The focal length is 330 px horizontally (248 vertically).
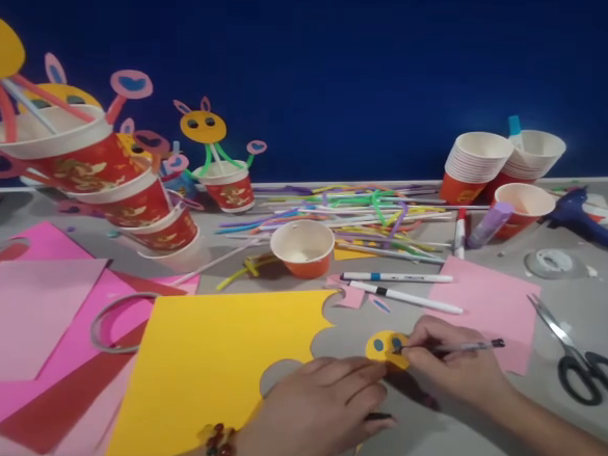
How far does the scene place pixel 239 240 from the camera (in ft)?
1.575

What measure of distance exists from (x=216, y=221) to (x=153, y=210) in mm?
182

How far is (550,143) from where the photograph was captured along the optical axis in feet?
1.296

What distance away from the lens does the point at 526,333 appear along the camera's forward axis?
1.140 ft

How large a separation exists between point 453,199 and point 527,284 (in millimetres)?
183

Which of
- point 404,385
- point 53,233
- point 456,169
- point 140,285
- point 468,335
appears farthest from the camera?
point 53,233

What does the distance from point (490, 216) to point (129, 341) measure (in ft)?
1.500

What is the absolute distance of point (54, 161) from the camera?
0.247 metres

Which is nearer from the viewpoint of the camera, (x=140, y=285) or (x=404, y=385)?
(x=404, y=385)

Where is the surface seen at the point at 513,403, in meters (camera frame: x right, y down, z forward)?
(0.181, 0.201, 0.270)

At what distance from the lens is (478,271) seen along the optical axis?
40.3 centimetres

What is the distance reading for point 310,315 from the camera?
39.5cm

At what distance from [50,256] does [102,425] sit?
0.293 meters

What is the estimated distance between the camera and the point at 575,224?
1.402 ft

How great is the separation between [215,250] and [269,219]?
0.307 feet

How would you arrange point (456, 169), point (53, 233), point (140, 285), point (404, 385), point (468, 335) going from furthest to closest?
point (53, 233) → point (140, 285) → point (456, 169) → point (404, 385) → point (468, 335)

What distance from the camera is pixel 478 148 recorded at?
42.2cm

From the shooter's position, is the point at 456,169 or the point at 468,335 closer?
the point at 468,335

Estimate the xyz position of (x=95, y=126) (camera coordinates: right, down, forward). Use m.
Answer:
(-0.146, -0.097, 0.248)

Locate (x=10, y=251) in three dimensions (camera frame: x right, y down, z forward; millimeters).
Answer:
(-402, 40, 517)

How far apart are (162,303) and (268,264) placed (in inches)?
5.21

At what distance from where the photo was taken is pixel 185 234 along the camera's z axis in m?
0.395
